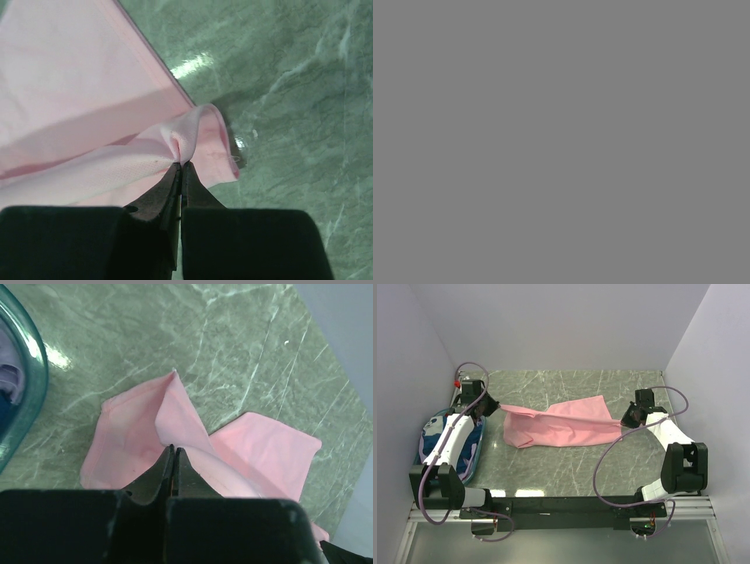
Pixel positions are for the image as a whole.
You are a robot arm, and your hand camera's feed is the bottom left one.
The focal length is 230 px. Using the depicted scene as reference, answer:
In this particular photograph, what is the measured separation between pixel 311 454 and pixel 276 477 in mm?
136

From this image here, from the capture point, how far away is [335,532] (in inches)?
29.20

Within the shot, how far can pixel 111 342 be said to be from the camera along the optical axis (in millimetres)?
277

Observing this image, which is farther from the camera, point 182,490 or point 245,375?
point 245,375

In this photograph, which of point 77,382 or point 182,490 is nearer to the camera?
point 182,490

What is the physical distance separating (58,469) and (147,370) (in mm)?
165

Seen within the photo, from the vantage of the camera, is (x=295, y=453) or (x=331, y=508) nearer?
(x=295, y=453)

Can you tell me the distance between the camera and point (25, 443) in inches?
9.80

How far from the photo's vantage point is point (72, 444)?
274 millimetres

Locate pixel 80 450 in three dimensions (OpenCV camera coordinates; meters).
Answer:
(-0.130, 0.031, 0.281)

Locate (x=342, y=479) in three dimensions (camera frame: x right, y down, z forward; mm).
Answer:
(481, 166, 692)

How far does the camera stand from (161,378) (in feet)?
1.046

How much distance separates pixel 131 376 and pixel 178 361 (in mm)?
73

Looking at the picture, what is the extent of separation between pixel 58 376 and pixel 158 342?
0.435 ft

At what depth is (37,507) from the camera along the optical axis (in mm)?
33

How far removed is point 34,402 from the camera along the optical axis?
178 millimetres

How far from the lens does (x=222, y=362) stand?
370mm
